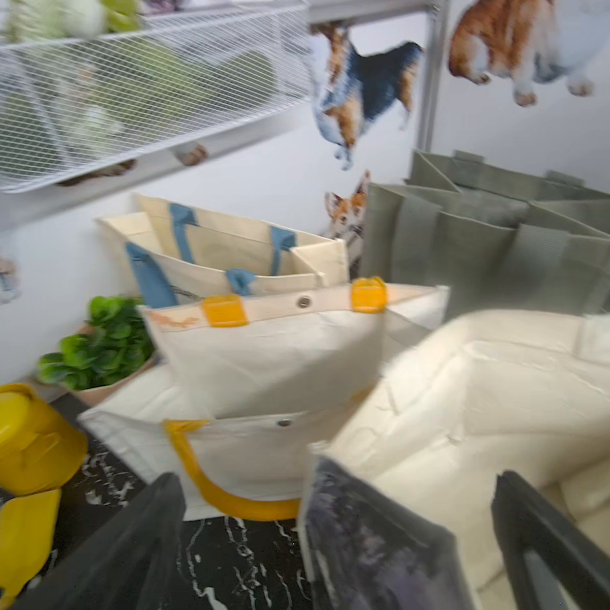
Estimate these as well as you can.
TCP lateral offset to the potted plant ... 0.288 m left
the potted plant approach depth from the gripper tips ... 0.276 m
